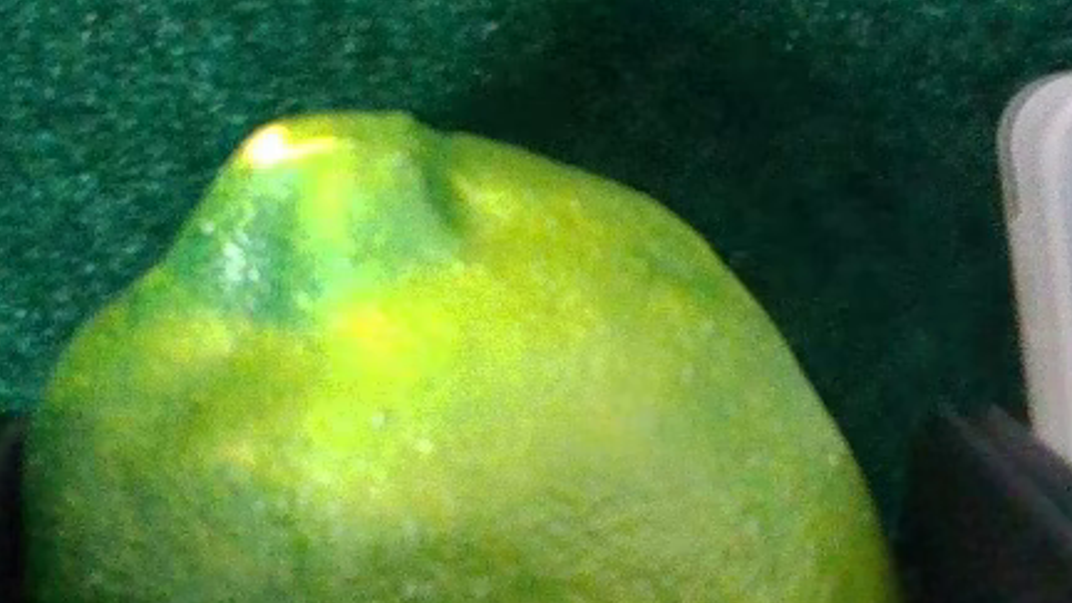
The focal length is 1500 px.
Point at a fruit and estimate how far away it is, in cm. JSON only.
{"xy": [437, 447], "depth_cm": 8.8}
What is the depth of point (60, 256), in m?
0.16
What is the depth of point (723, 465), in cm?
9.3
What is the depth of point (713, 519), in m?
0.09
